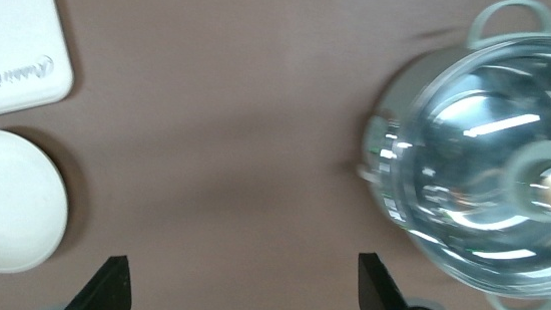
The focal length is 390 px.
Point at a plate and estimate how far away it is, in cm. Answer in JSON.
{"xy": [5, 188], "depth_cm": 53.7}
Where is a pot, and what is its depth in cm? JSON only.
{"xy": [475, 140], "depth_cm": 43.6}
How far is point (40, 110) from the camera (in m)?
0.521
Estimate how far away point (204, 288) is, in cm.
53.5
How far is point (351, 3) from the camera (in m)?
0.470
